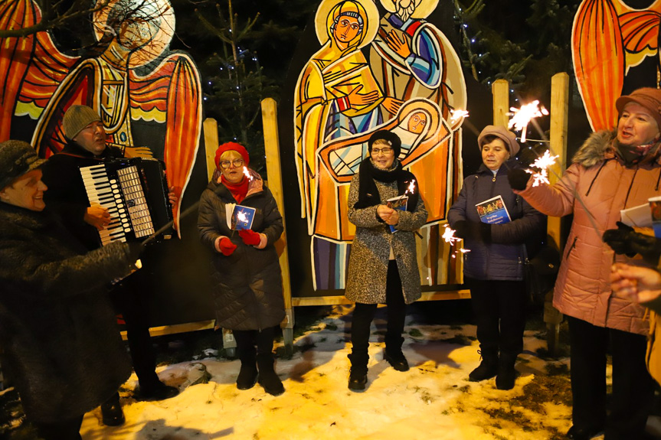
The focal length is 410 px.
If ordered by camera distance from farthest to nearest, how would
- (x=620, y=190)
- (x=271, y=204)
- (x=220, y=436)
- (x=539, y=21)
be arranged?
(x=539, y=21) → (x=271, y=204) → (x=220, y=436) → (x=620, y=190)

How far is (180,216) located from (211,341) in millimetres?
1605

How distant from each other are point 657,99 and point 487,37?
199 inches

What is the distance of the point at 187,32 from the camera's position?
326 inches

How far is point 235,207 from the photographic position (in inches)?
137

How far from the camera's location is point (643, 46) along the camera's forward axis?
3.70 metres

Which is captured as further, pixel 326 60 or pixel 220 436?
pixel 326 60

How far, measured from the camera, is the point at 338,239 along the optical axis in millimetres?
4336

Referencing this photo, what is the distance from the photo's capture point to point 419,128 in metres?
4.20

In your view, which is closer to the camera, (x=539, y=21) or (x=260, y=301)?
(x=260, y=301)

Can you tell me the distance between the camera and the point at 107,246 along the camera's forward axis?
2.17 meters

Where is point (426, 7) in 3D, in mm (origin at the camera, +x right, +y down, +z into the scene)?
(940, -2090, 4004)

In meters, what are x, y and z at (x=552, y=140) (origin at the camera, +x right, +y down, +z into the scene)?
(2.12, -0.76, 3.89)

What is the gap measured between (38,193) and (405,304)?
290 centimetres

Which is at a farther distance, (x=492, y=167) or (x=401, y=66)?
(x=401, y=66)

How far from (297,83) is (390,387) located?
3057 millimetres

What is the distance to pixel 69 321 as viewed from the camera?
7.11 feet

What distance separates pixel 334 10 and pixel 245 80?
1.77 meters

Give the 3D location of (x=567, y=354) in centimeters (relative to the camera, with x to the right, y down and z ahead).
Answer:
(237, 135, 407)

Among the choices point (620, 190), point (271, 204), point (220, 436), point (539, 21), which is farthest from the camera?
point (539, 21)

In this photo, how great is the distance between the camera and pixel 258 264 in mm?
3498

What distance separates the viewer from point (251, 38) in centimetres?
843

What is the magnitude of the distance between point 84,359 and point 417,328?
3726 millimetres
